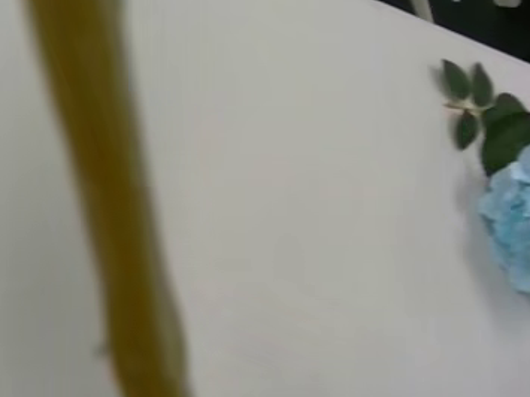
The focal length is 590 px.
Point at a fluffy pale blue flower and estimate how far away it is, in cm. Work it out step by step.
Pixel: (520, 211)
Edge pixels: (518, 157), (518, 290)
Span in pixels = 290 − 157 = 133 px
Actual span ≈ 12.0 cm
Distance = focal length × actual span / span in pixels = 590 × 12.0 / 133 = 53.2 cm
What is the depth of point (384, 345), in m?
0.433
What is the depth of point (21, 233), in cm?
32.9
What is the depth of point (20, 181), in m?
0.338
